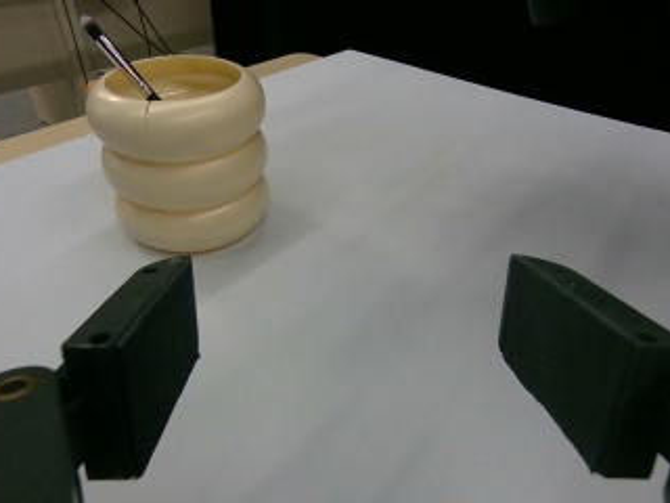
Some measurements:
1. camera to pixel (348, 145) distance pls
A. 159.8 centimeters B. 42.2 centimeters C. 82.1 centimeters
B. 42.2 centimeters
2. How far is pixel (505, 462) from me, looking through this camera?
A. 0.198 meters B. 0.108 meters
A. 0.198 meters
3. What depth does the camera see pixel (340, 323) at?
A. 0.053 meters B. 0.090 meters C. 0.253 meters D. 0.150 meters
C. 0.253 meters
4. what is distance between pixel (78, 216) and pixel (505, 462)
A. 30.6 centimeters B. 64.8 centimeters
A. 30.6 centimeters
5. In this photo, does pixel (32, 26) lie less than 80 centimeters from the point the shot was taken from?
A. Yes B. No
B. No
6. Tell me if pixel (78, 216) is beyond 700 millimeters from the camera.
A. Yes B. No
B. No
